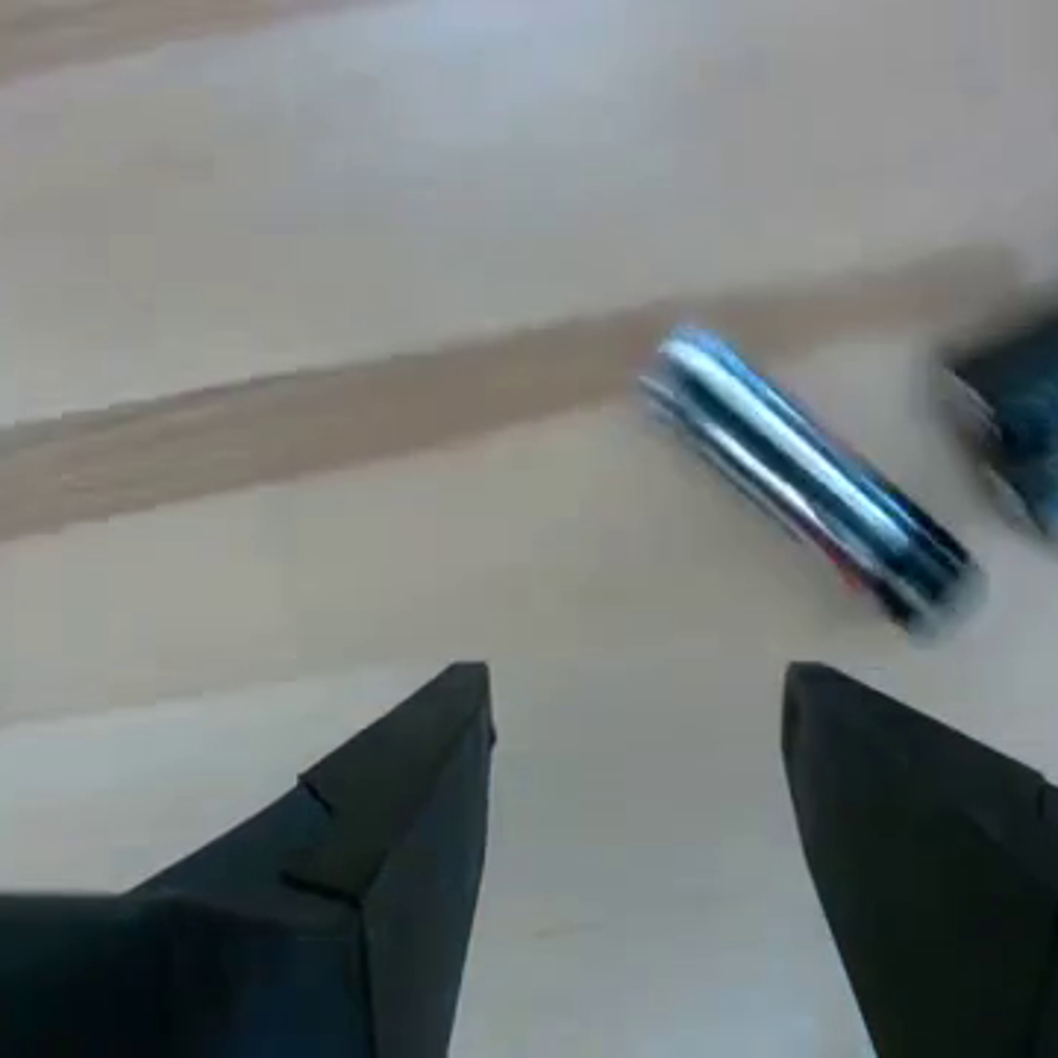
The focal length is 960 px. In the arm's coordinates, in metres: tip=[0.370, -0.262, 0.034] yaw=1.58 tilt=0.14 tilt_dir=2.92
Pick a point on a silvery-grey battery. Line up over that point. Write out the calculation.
Silvery-grey battery: at (745, 424)
Where the gripper would land: (603, 627)
Gap right in the image ≈ 0.019 m
Gap up in the image ≈ 0.030 m
Image right, in the arm's axes = (cos(yaw), sin(yaw)) = (cos(1.58), sin(1.58)) = (-0.009, 1.000)
Image up, in the arm's axes = (-sin(yaw), cos(yaw)) = (-1.000, -0.009)
Move = gap right × image right + gap up × image up = 0.019 × (-0.009, 1.000) + 0.030 × (-1.000, -0.009) = (-0.030, 0.019) m
New position = tip + move = (0.370, -0.262) + (-0.030, 0.019) = (0.340, -0.243) m
Length of the move = √((-0.030)² + 0.019²) = 0.036 m
Lined up to begin with (within 0.02 m)? 0.036 ≥ 0.02, so no
